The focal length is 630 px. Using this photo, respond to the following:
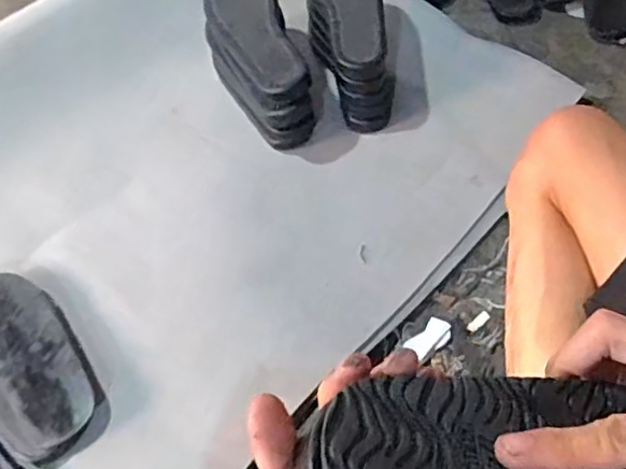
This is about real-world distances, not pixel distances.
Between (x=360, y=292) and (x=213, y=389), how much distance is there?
18.4cm

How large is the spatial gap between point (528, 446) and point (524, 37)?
785 millimetres

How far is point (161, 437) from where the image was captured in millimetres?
657

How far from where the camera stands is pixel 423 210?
0.777 m

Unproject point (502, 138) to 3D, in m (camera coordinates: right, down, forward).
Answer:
(0.258, -0.131, 0.811)

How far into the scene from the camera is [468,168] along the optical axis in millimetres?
796

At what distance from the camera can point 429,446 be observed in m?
0.235

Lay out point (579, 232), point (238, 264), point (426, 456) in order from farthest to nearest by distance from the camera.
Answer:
1. point (238, 264)
2. point (579, 232)
3. point (426, 456)

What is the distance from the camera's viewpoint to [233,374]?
26.42 inches

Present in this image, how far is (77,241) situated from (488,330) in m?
0.489

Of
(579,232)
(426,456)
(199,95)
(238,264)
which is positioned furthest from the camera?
(199,95)

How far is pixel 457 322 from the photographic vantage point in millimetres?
702

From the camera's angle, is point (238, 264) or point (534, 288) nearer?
point (534, 288)

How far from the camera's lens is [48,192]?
2.762 ft

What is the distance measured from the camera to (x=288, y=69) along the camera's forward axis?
0.753m

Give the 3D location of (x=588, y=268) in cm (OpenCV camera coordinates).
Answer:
(25.1, 3.1, 53.2)

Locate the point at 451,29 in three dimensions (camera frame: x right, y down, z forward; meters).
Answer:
(0.208, -0.307, 0.906)

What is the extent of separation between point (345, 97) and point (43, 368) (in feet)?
1.464

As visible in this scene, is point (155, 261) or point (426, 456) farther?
point (155, 261)

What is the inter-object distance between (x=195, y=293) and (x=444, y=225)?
29.9 cm

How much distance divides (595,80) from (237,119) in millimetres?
506

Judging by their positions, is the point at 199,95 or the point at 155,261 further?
the point at 199,95

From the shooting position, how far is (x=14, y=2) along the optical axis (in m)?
1.058
